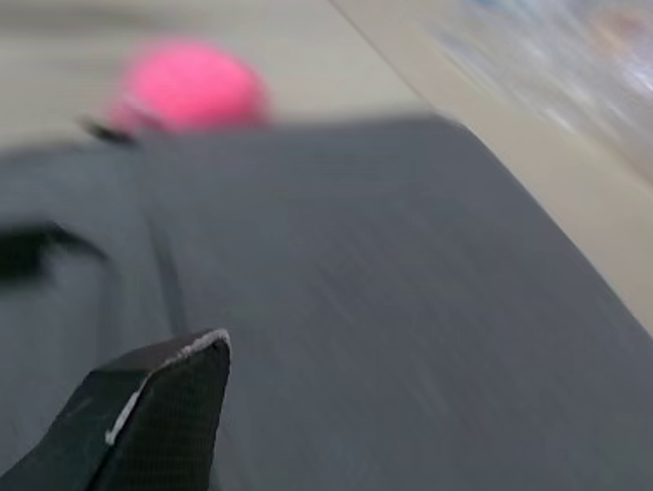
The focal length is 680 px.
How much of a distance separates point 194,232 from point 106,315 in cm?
5.9

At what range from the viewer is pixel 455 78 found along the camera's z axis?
564mm

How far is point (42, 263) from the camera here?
11.31 inches

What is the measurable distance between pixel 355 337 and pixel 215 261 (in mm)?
72

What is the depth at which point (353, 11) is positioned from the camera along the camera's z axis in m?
0.66

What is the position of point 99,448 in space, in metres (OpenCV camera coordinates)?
(-0.021, 0.019, 0.064)

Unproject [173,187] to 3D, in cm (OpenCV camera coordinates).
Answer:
(-7.3, -2.8, 33.9)

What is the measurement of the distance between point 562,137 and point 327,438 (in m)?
0.37

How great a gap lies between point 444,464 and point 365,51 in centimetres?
45.3

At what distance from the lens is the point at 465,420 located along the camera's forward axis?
223 millimetres

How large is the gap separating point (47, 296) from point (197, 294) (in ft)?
0.19

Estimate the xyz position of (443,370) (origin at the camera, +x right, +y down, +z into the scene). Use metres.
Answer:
(0.043, 0.045, 0.242)

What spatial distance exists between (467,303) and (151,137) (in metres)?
0.20

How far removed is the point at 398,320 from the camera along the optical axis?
263 millimetres

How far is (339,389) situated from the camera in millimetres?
231

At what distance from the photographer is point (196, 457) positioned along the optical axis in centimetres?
8.7

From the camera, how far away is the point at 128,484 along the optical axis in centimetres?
6.6

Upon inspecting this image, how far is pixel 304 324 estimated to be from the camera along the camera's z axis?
258mm
